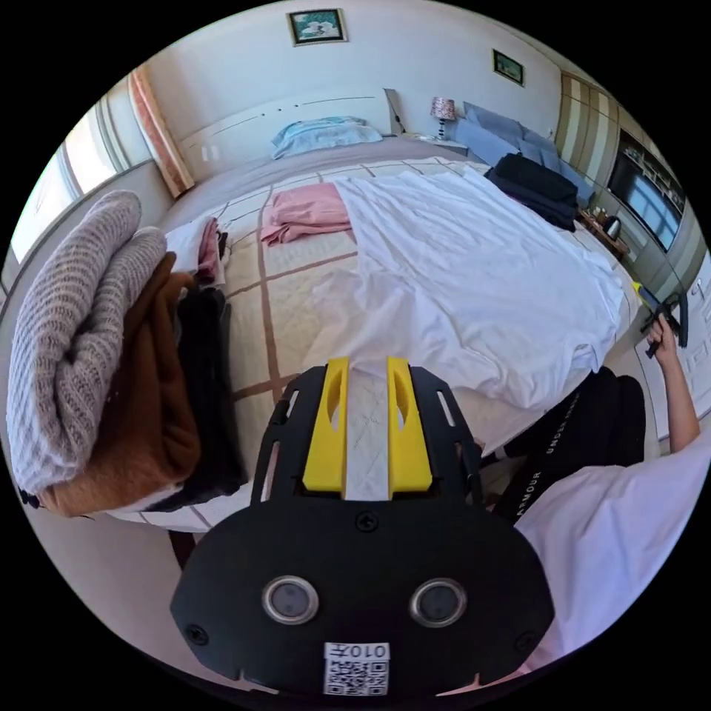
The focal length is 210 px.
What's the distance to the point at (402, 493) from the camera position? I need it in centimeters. ~6cm
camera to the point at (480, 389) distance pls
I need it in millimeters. ~228mm
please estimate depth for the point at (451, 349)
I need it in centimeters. ~25cm
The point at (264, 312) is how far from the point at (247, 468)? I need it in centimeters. ~22cm
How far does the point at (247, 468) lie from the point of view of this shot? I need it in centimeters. ~21cm
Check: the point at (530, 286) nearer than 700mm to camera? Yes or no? Yes
